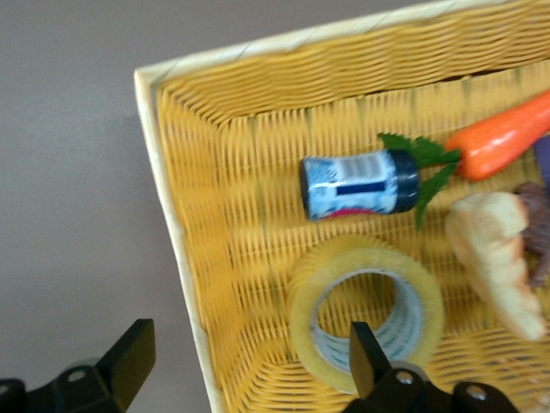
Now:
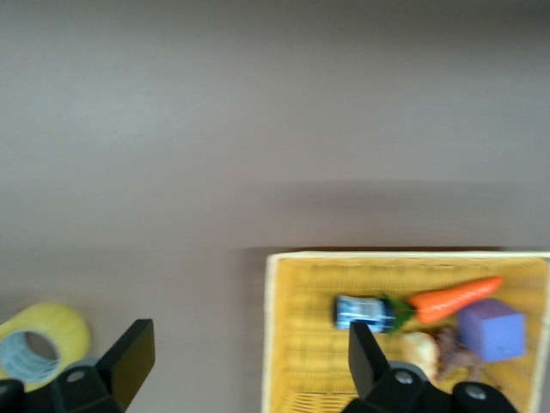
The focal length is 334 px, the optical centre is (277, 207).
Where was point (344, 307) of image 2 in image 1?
[315, 170]
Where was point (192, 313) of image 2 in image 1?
[65, 257]
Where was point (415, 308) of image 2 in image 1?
[457, 152]
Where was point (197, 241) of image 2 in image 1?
[40, 123]
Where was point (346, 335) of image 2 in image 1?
[343, 242]
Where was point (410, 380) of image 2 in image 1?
on the gripper
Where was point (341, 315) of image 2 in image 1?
[315, 188]
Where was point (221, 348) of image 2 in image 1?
[130, 309]
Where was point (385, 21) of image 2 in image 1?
out of view
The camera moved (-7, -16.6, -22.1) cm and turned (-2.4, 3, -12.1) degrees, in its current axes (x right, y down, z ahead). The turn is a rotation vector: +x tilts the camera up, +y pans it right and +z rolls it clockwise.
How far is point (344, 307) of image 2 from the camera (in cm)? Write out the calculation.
Same point in image 1: (315, 170)
Lens distortion: small
Corrected for the turn = (315, 170) rotated by (2.4, -3, 12.1) degrees = (306, 163)
Parallax in y = 163 - 307 = -144 px
Pixels from centre = 163 - 207 = -44 px
Depth = (focal length * move down - pixels from centre * move ahead) / parallax = (334 * (-16.6) - (-44) * (-22.1)) / (-144) = (-5544.4 - 972.4) / (-144) = -6516.8 / (-144) = 45.3 cm
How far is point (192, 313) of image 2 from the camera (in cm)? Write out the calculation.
Same point in image 1: (65, 257)
Lens distortion: small
Corrected for the turn = (65, 257) rotated by (2.4, -3, 12.1) degrees = (36, 196)
Parallax in x = 36 - 192 = -156 px
Pixels from centre = 36 - 277 = -241 px
Depth = (focal length * move right - pixels from centre * move ahead) / parallax = (334 * (-7) - (-241) * (-22.1)) / (-156) = (-2338 - 5326.1) / (-156) = -7664.1 / (-156) = 49.1 cm
